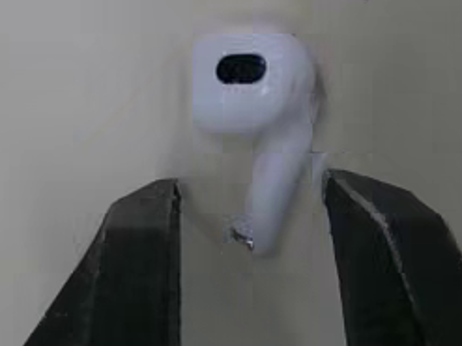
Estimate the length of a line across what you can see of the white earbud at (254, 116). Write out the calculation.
Real size ≈ 3.1 cm
Edge pixels: (254, 30), (254, 251)
Size in pixels = 251 − 30 = 221 px
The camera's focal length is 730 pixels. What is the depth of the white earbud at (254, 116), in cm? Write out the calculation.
Distance from the camera = focal length × real size ÷ size in pixels = 730 × 3.1 ÷ 221 = 10.2 cm
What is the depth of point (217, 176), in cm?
10.3
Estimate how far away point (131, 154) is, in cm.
10.5
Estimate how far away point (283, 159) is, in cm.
10.0
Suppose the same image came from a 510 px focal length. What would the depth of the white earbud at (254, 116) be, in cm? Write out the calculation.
Distance from the camera = focal length × real size ÷ size in pixels = 510 × 3.1 ÷ 221 = 7.2 cm
